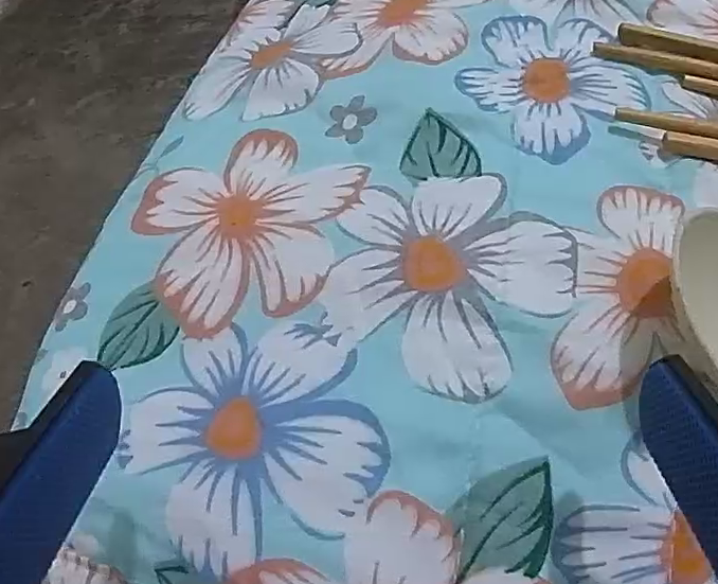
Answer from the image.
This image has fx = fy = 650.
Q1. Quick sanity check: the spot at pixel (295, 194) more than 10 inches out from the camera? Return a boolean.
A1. false

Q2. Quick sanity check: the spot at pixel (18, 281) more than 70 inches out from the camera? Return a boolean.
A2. false

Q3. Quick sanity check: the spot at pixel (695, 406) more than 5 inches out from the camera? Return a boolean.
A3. false

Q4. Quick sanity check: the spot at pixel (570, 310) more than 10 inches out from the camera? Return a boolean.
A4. false

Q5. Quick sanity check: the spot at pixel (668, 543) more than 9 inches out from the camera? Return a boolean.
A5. false

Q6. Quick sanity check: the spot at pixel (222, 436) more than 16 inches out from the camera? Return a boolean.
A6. false

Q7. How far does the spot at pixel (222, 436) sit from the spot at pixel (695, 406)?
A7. 4 inches

